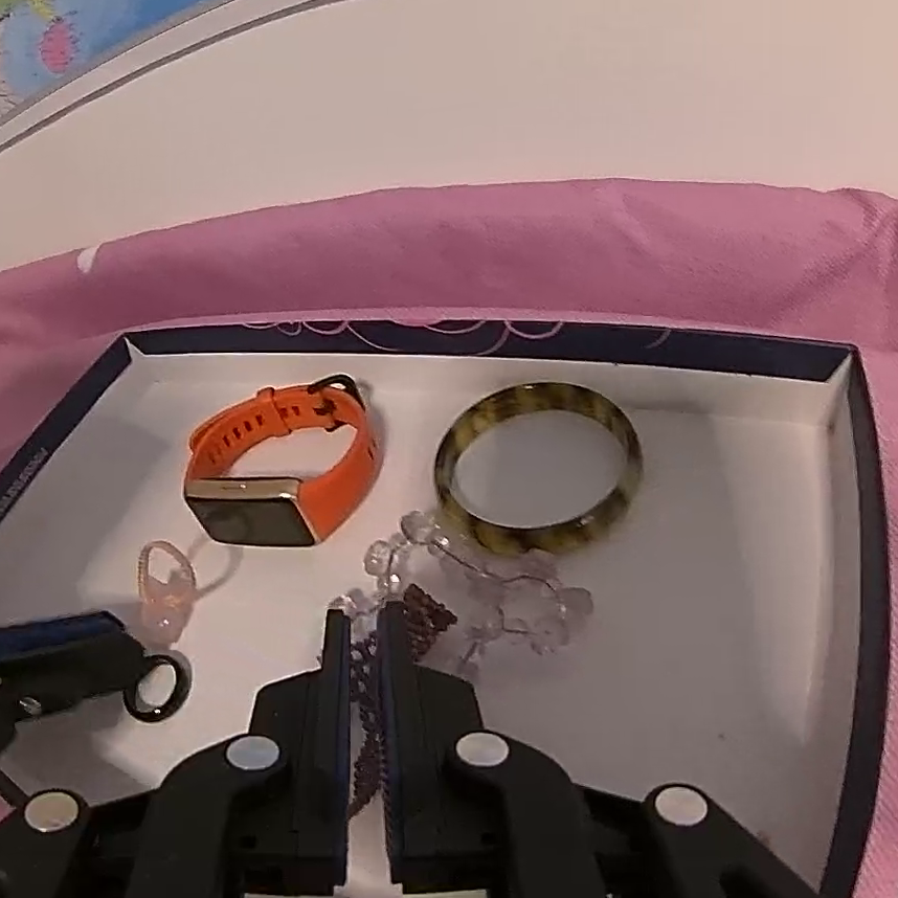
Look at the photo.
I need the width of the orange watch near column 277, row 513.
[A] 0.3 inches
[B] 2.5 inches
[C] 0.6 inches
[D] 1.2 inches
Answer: [B] 2.5 inches
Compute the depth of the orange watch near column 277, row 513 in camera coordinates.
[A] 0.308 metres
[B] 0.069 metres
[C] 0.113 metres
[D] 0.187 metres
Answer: [D] 0.187 metres
